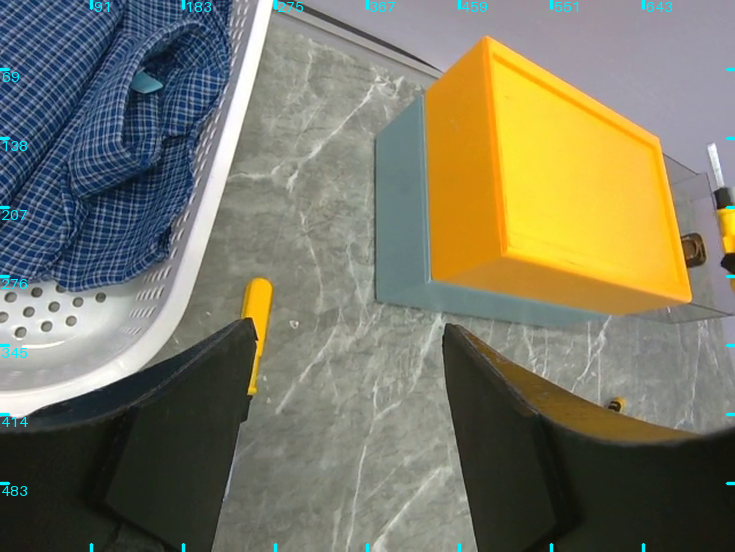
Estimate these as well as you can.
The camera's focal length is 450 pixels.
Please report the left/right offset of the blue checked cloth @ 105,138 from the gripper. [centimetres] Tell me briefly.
13.2 centimetres left.
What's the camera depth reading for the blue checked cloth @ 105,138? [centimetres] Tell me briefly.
Close to 23.2 centimetres.
